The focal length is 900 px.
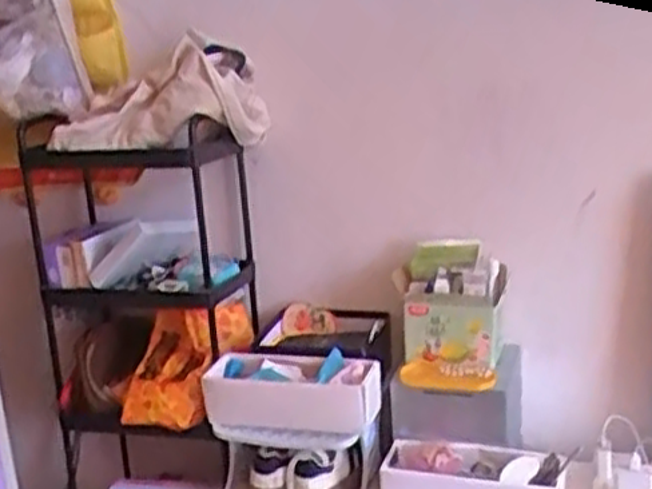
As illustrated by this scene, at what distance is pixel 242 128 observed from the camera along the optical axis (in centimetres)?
145.0

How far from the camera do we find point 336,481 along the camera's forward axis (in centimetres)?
141.4

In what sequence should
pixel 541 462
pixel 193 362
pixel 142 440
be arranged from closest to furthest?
pixel 541 462 < pixel 193 362 < pixel 142 440

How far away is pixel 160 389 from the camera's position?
1.477 meters

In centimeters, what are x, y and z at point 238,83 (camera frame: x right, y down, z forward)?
(-13.7, -25.2, 141.9)

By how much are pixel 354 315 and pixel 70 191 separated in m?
0.581

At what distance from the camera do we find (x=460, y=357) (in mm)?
1433

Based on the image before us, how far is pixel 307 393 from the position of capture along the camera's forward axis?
1398 mm

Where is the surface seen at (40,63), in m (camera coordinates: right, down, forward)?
(-0.487, -0.309, 1.561)

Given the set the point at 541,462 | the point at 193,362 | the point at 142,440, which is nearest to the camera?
the point at 541,462

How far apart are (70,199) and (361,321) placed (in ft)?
1.966

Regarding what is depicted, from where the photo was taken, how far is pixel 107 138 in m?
1.457

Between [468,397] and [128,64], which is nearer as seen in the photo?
[468,397]

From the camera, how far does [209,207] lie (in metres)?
1.519

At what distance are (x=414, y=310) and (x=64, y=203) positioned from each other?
696 millimetres

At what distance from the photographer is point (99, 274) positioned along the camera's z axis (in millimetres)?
1509

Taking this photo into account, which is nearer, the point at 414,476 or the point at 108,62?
the point at 414,476

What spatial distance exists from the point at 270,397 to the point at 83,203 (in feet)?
1.816

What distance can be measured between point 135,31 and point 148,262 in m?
0.393

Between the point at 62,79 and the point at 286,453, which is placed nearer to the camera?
the point at 286,453

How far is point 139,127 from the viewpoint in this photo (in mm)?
1464

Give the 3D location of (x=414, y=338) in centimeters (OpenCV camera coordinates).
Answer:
(14.5, 15.4, 147.0)

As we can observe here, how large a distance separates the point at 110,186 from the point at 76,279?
0.250 meters
